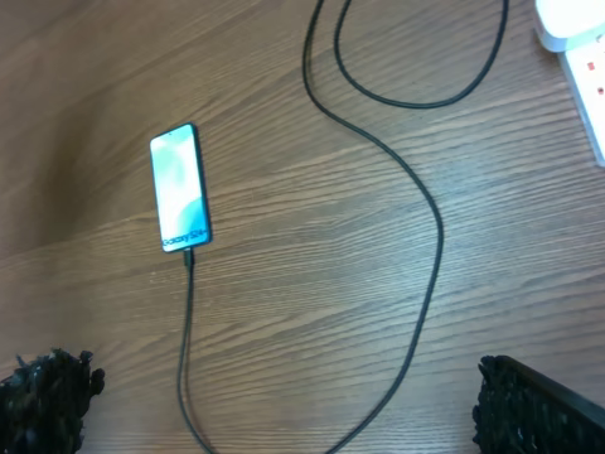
Which has the lower depth value, the point at (546, 312) or the point at (294, 276)?
point at (546, 312)
Which has the lower depth value, the point at (377, 25) or the point at (146, 93)?
point at (377, 25)
how far away is the point at (339, 293) from the camera in this shot
In meters, please.
0.429
